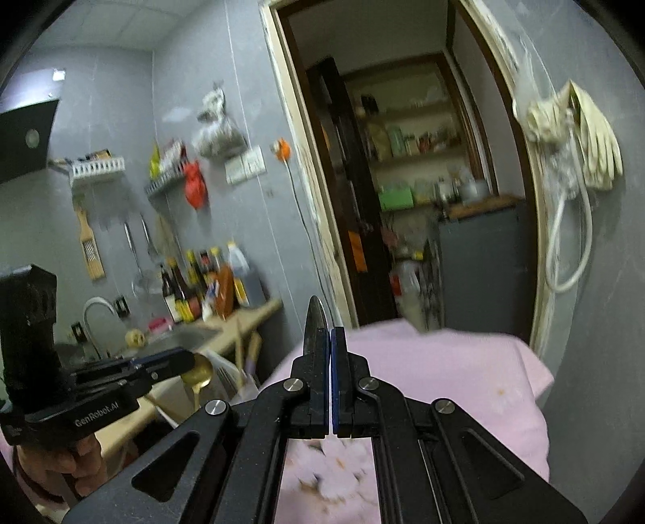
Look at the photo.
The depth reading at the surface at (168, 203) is 39.5 in.
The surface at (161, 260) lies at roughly 38.0 in from the camera.
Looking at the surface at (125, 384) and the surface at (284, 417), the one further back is the surface at (125, 384).
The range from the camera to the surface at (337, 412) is 2.8 in.
